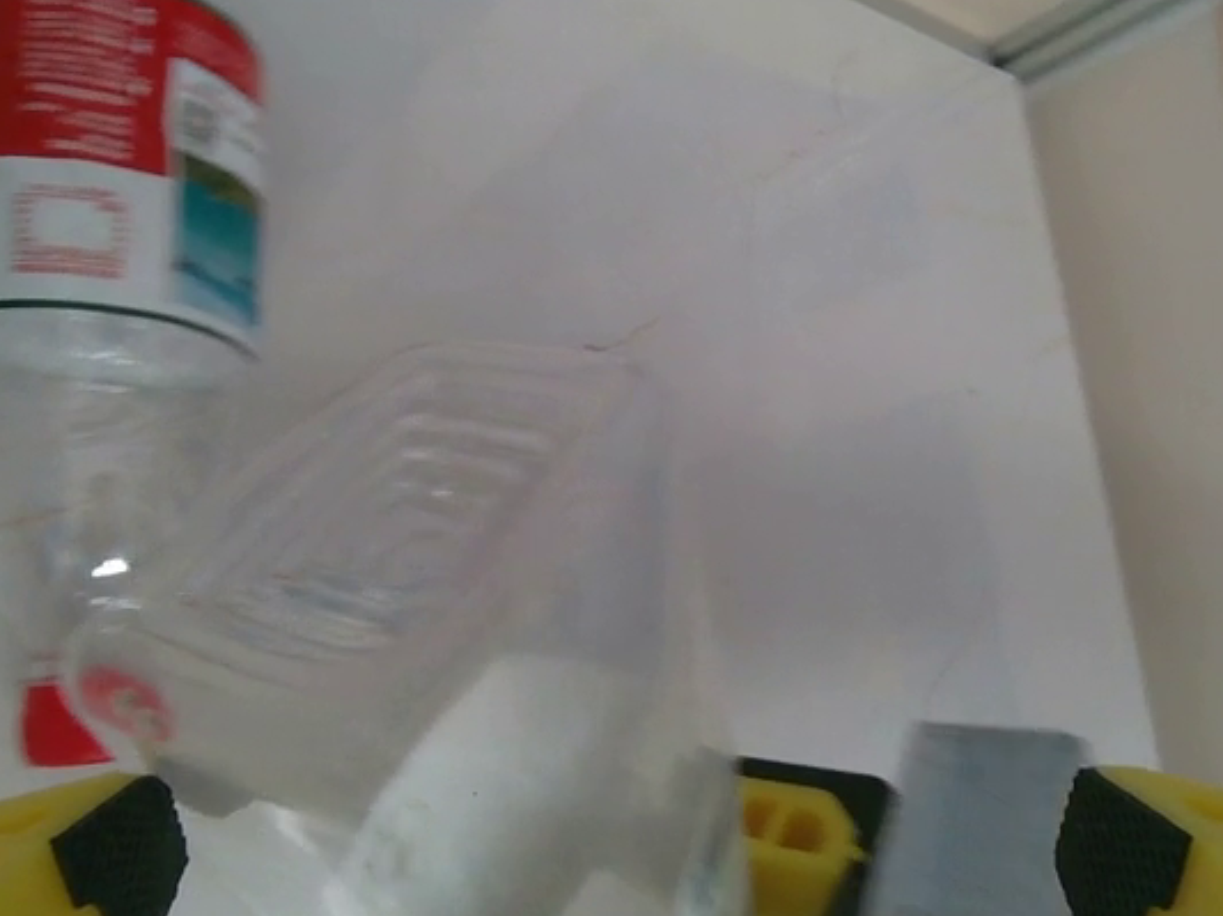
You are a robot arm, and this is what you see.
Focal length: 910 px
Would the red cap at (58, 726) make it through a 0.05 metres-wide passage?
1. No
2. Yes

2.

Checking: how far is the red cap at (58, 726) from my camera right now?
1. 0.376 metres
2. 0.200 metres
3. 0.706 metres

2.

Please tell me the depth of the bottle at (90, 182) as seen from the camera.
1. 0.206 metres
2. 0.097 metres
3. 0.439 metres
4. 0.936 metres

1.

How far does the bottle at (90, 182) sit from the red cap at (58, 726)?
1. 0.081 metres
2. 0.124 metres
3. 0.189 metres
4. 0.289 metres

2.

